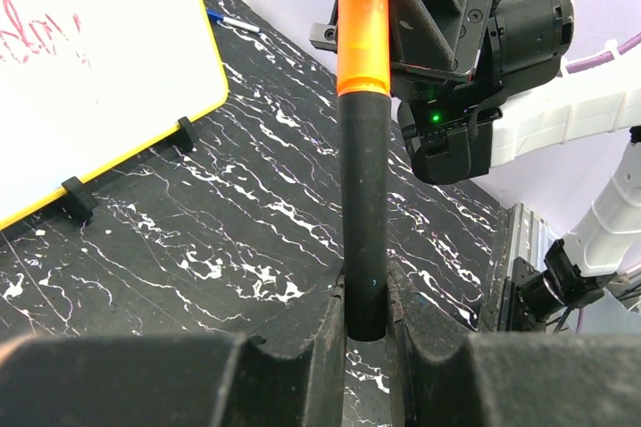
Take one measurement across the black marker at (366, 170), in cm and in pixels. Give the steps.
Actual size ≈ 1.4 cm
Endpoints: (340, 170), (387, 170)
Size in pixels = 387 − 340 = 47 px
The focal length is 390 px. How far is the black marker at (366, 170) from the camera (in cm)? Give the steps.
Distance = focal length × actual size / size in pixels = 390 × 1.4 / 47 = 11.6 cm
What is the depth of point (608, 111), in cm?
30.3
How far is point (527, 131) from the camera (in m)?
0.303
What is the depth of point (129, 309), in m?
0.328
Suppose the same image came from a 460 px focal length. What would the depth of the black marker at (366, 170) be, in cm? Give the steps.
Distance = focal length × actual size / size in pixels = 460 × 1.4 / 47 = 13.7 cm
